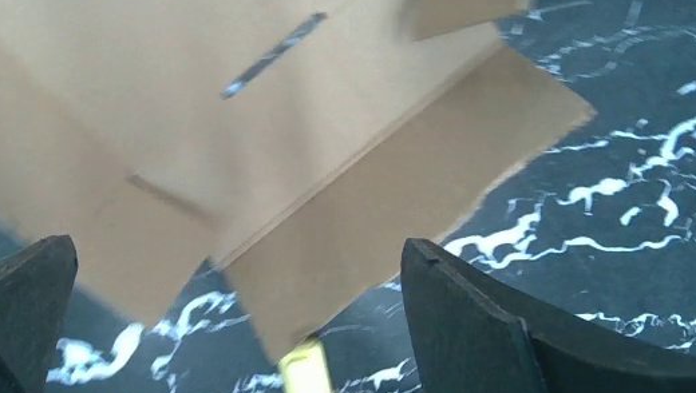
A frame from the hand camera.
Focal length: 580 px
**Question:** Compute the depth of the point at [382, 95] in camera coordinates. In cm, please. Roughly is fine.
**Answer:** 29 centimeters

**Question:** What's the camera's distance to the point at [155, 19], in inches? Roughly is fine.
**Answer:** 10 inches

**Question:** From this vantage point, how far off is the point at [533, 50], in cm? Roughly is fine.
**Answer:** 30 centimeters

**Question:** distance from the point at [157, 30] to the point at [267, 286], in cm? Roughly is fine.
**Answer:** 13 centimeters

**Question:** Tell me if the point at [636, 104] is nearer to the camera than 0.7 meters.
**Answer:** yes

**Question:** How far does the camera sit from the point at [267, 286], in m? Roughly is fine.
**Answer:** 0.28 meters

